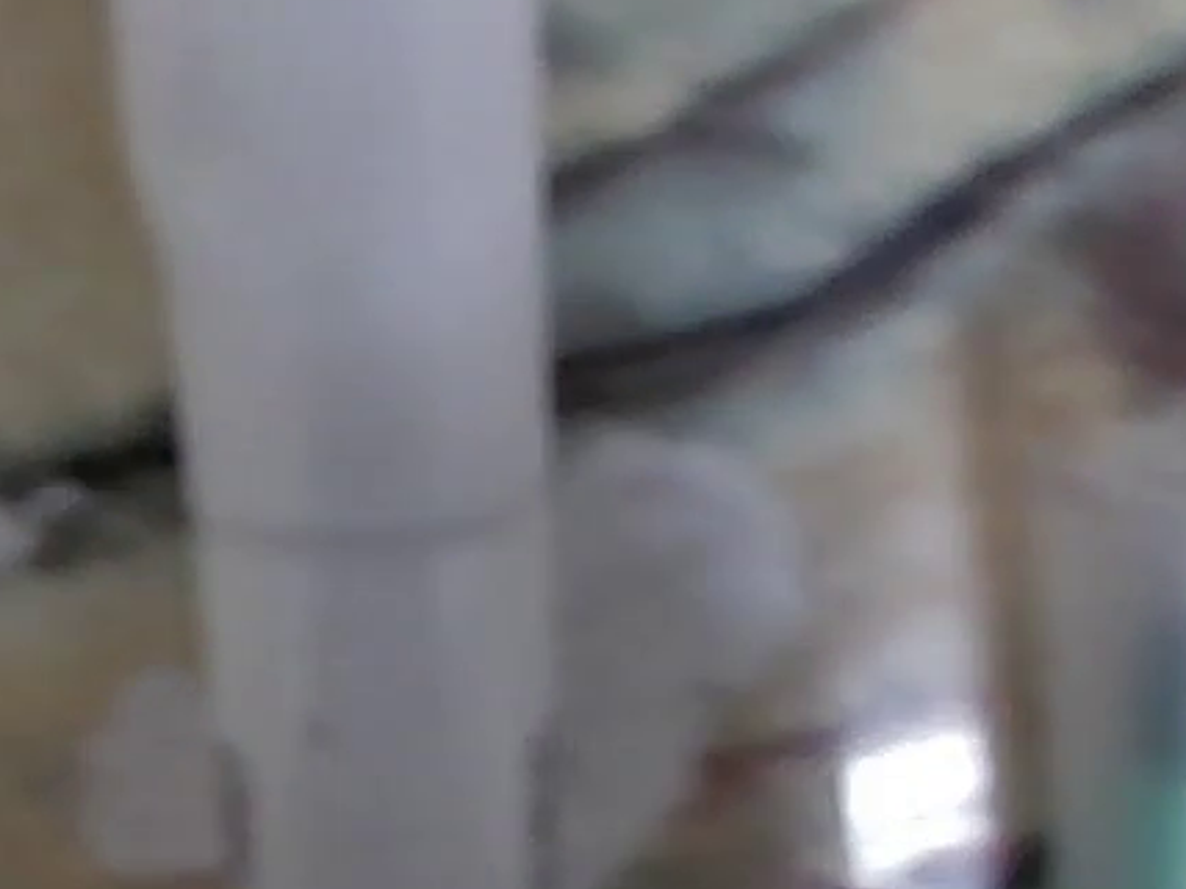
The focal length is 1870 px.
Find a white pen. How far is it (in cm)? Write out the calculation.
Location: (367, 785)
Edge pixels: (200, 602), (556, 574)
Span in pixels = sqrt((556 - 200)^2 + (602 - 574)^2) = 357 px
Real span: about 1.5 cm
Distance from the camera = focal length * real span / span in pixels = 1870 * 1.5 / 357 = 7.9 cm
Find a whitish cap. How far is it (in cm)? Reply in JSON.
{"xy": [325, 92], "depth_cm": 6.6}
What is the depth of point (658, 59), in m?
0.081
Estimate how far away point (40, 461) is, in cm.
8.3
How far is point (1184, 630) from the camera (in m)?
0.081
